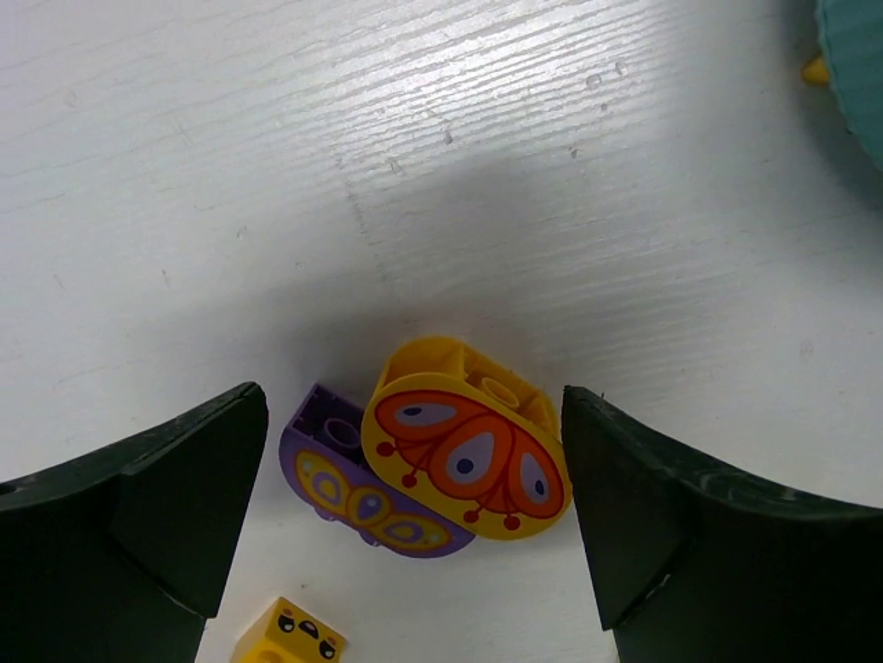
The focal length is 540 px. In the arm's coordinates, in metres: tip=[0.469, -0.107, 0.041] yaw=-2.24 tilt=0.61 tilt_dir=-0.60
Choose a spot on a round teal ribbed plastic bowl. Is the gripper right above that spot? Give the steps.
Round teal ribbed plastic bowl: at (862, 61)
Going straight down, the gripper lands at: (411, 397)
Error right in the image ~ 0.095 m
Error up in the image ~ 0.081 m
Image right, in the arm's axes = (cos(yaw), sin(yaw)) = (cos(-2.24), sin(-2.24)) = (-0.620, -0.784)
Image up, in the arm's axes = (-sin(yaw), cos(yaw)) = (0.784, -0.620)
Move = error right * image right + error up * image up = 0.095 * (-0.620, -0.784) + 0.081 * (0.784, -0.620) = (0.005, -0.125) m
New position = tip + move = (0.469, -0.107) + (0.005, -0.125) = (0.474, -0.232) m
Length of the move = sqrt(0.005**2 + (-0.125)**2) = 0.125 m
Lined up (within 0.02 m)? 0.125 >= 0.02, so no
